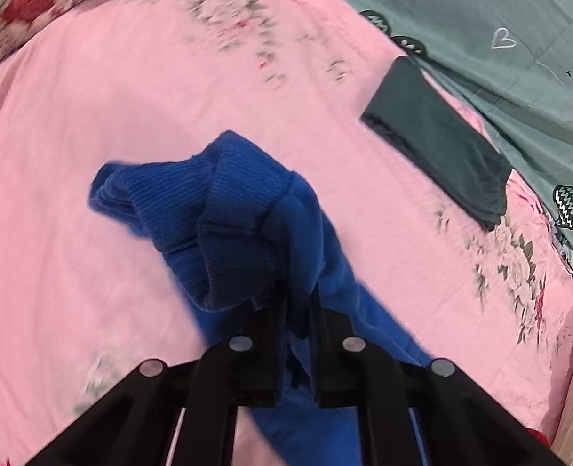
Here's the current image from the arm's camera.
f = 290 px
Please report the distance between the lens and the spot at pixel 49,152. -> 7.2 inches
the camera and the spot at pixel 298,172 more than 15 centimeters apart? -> Yes
